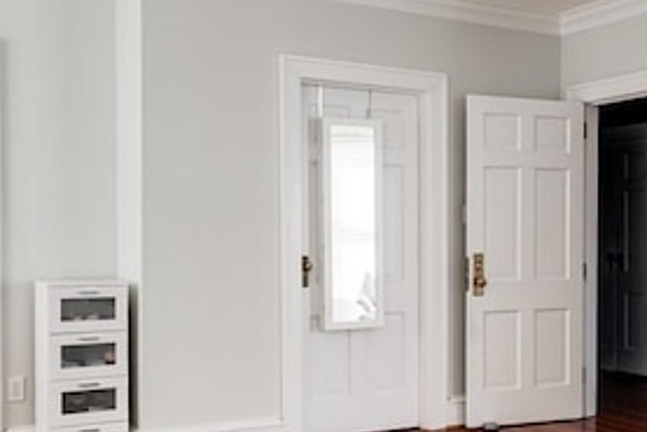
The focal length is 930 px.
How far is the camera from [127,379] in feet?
16.1

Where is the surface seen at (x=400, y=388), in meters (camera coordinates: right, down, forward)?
(0.47, 1.06, 5.64)

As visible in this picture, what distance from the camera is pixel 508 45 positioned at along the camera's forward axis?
5930mm

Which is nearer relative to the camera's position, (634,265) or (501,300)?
(501,300)

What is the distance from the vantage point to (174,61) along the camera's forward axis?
5.02 m

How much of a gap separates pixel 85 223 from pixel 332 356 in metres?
1.54

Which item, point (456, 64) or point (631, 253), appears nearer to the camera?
point (456, 64)

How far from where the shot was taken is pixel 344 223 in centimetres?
550

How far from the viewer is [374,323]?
18.1 ft

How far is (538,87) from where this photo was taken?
19.7 ft

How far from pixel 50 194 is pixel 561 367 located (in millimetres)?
3195

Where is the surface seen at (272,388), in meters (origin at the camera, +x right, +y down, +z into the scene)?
(-0.27, 0.95, 5.14)

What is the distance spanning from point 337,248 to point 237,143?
86 cm

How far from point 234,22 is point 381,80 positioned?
911 millimetres

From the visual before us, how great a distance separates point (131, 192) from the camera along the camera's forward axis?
16.5 ft

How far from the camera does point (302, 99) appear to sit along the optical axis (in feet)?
17.8

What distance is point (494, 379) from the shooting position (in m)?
5.60

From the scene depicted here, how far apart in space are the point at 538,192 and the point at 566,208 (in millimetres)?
242

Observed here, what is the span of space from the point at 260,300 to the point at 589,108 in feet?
8.26

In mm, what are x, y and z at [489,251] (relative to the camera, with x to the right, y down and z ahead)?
(1017, 213, 5609)

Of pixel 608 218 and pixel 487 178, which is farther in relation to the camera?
pixel 608 218
